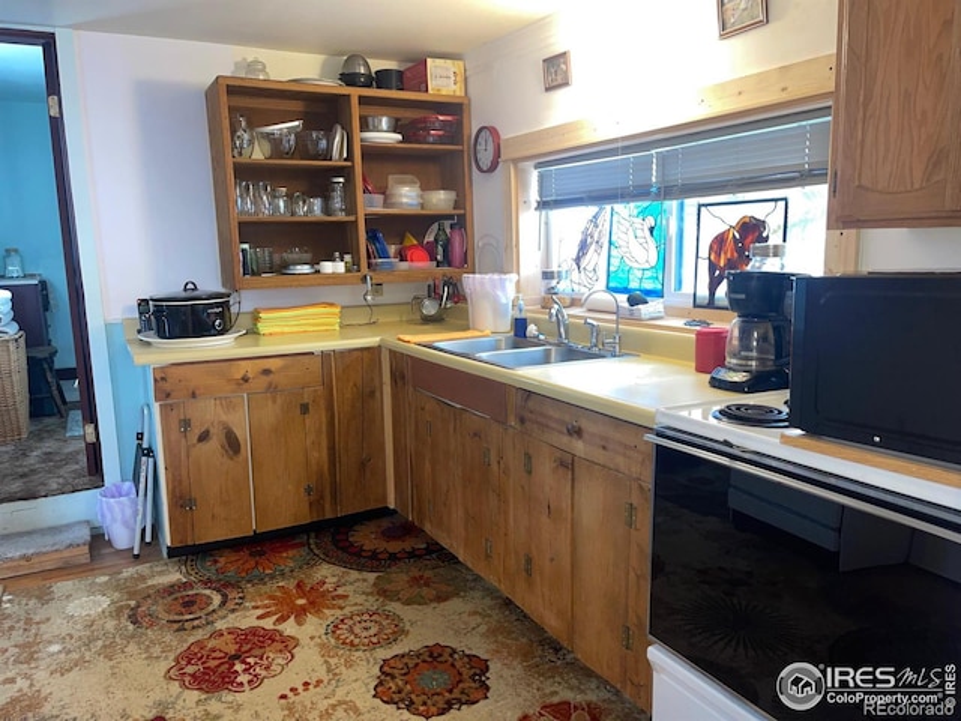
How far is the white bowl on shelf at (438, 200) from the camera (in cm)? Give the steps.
Edge pixels: (421, 200), (456, 200)
Physical size ≈ 17.3 cm
Size in the image = 456 − 421 = 35 px
Focal length ≈ 740 px
Depth = focal length × physical size ÷ size in the image = 740 × 17.3 ÷ 35 = 365.8 cm
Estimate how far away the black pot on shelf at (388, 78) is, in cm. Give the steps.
Edge pixels: (374, 79), (403, 79)
Physical size ≈ 13.9 cm
Size in the image = 403 − 374 = 29 px
Depth = focal length × physical size ÷ size in the image = 740 × 13.9 ÷ 29 = 354.7 cm
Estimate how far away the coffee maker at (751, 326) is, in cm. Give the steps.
Edge pixels: (757, 270), (748, 393)
Physical size ≈ 32.2 cm
Size in the image = √((757 − 748)² + (393 − 270)²) = 123 px
Depth = focal length × physical size ÷ size in the image = 740 × 32.2 ÷ 123 = 193.7 cm
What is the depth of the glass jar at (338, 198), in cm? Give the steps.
Edge pixels: (335, 176), (337, 216)
Physical size ≈ 19.1 cm
Size in the image = √((337 − 335)² + (216 − 176)²) = 40 px
Depth = focal length × physical size ÷ size in the image = 740 × 19.1 ÷ 40 = 353.4 cm
